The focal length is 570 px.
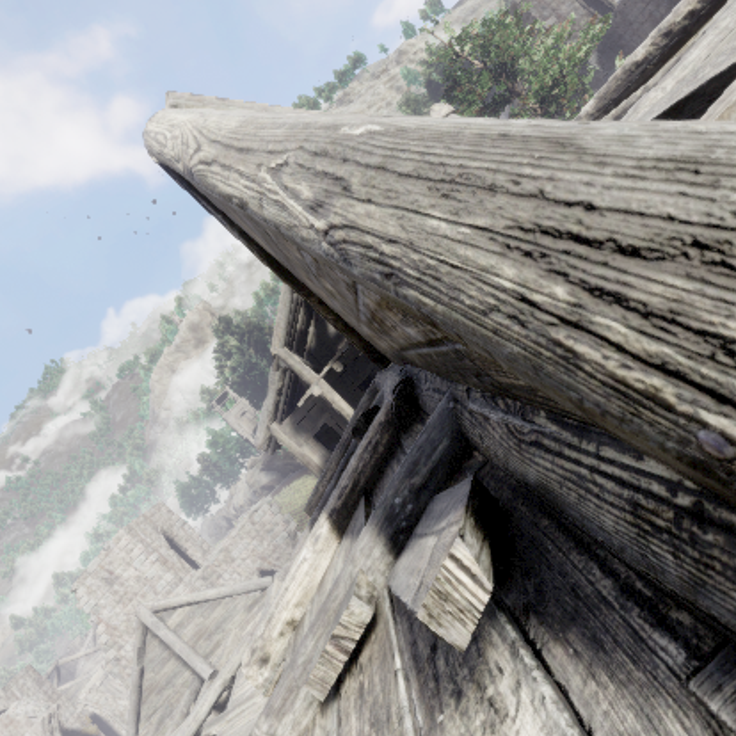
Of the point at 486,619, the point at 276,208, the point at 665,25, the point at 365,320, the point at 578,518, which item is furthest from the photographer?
the point at 665,25

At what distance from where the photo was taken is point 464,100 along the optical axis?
21.1 m

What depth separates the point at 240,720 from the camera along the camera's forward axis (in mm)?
13438

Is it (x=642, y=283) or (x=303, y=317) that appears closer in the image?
(x=642, y=283)

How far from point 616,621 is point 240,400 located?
235 ft

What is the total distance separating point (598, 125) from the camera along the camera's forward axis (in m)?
0.83

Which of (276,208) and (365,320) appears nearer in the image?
(276,208)

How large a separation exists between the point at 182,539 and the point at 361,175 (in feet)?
115

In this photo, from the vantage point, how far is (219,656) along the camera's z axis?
19959 millimetres

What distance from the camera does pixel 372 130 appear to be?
1.34 meters

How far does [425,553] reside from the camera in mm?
1545

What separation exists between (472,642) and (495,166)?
49.0 inches

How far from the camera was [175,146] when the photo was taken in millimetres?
3227

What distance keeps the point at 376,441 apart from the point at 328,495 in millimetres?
2517

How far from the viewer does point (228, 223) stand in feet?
18.3

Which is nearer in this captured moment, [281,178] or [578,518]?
[578,518]

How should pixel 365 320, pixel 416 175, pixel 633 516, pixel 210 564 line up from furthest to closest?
pixel 210 564, pixel 365 320, pixel 416 175, pixel 633 516

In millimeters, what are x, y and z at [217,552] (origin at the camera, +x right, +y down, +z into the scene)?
(-8116, 9731, 30324)

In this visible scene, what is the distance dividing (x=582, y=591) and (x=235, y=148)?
74.6 inches

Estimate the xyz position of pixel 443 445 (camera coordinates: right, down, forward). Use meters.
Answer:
(0.33, 0.34, 2.62)

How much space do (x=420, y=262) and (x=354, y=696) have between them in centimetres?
183

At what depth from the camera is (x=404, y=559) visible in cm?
211

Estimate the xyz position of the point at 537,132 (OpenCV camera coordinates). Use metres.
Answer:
(0.26, -0.37, 0.90)
